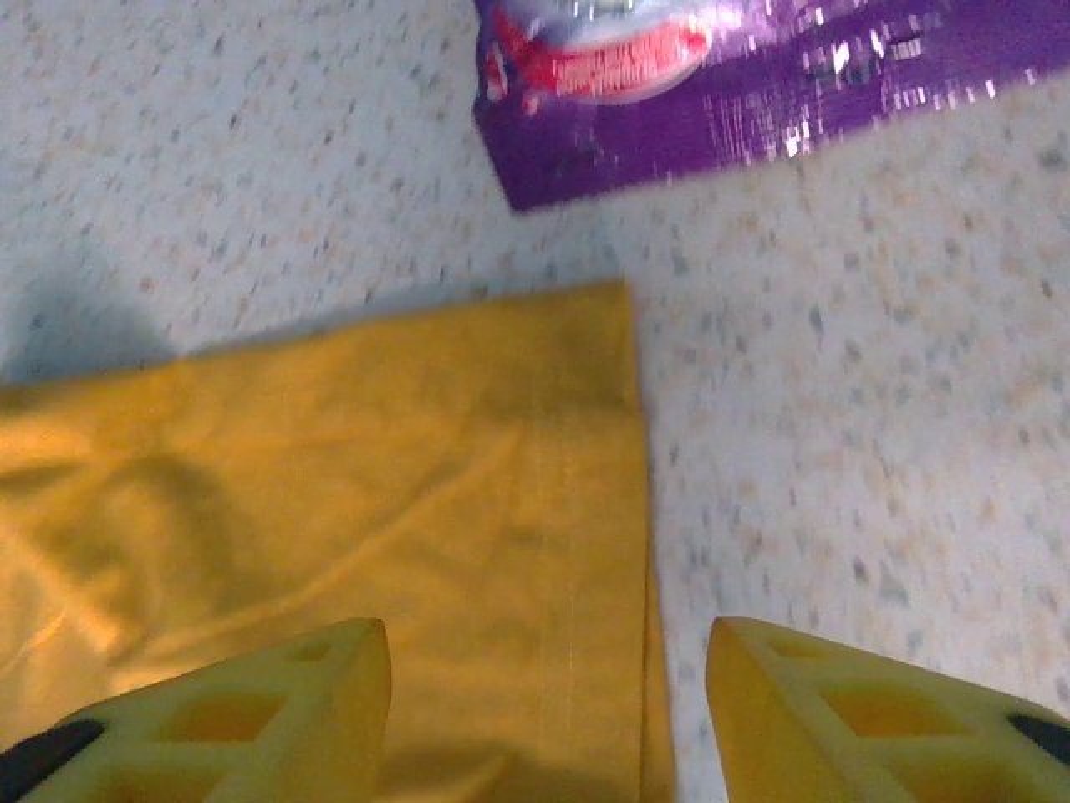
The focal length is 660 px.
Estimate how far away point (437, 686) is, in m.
0.151
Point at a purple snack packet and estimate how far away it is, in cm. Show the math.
Location: (607, 96)
Edges: (475, 105), (958, 105)
Size in pixels = 958 - 475 = 483 px
Actual size ≈ 8.5 cm
Distance from the camera = focal length × actual size / size in pixels = 660 × 8.5 / 483 = 11.6 cm
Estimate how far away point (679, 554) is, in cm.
13.3
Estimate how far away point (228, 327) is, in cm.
16.0
